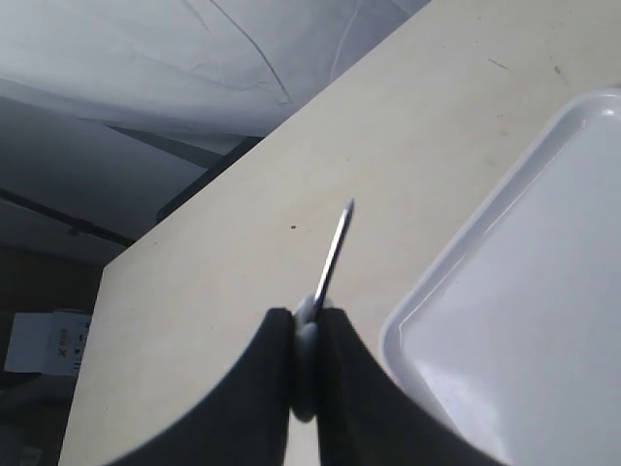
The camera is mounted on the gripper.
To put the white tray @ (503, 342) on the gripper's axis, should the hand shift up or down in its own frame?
down

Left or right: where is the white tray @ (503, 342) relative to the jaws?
right

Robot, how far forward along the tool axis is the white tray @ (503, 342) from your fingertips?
about 17.5 centimeters

